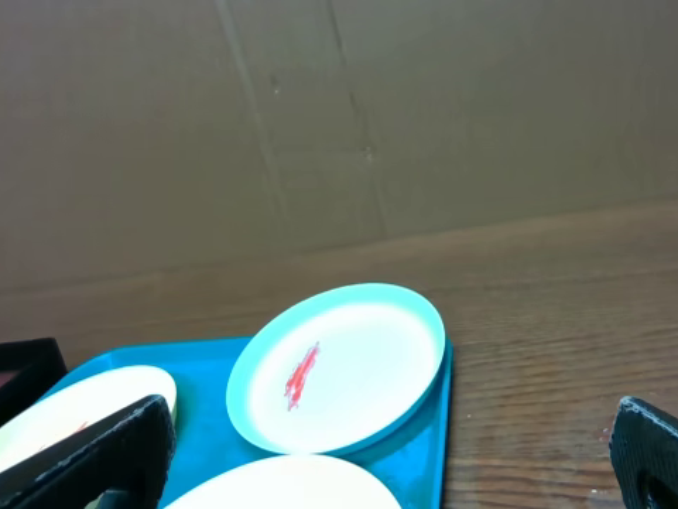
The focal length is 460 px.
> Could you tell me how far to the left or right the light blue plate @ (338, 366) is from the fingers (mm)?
left 46
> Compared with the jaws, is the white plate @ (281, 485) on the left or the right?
left
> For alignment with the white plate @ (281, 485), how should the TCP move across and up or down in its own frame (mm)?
left 70, down 187
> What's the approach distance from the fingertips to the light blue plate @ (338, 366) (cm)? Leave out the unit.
24.8
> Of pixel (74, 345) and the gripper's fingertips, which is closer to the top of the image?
Pixel (74, 345).
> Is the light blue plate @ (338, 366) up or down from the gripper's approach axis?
down
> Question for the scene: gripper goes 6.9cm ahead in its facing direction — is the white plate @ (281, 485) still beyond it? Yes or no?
Yes.
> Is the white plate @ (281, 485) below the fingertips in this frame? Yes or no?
Yes.
